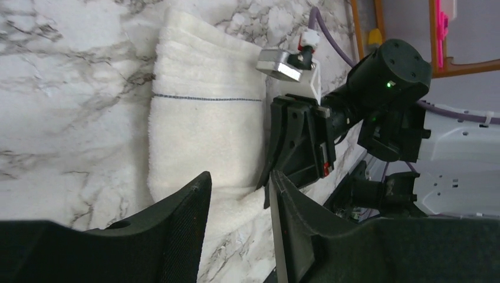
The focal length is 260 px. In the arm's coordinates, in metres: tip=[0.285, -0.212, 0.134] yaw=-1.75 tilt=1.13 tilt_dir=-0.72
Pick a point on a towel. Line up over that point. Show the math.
Towel: pixel (209, 85)
Going straight down, the gripper lands at: (142, 165)
Gap right in the image ≈ 0.062 m
Gap up in the image ≈ 0.081 m
Image right, in the arm's axes = (cos(yaw), sin(yaw)) = (cos(-1.75), sin(-1.75)) = (-0.178, -0.984)
Image up, in the arm's axes = (-sin(yaw), cos(yaw)) = (0.984, -0.178)
Move = gap right × image right + gap up × image up = 0.062 × (-0.178, -0.984) + 0.081 × (0.984, -0.178) = (0.069, -0.075) m
Goal = tip + move = (0.285, -0.212) + (0.069, -0.075) = (0.354, -0.287) m
Distance to move = √(0.069² + (-0.075)²) = 0.102 m
Lined up before moving (within 0.02 m)? 0.102 ≥ 0.02, so no
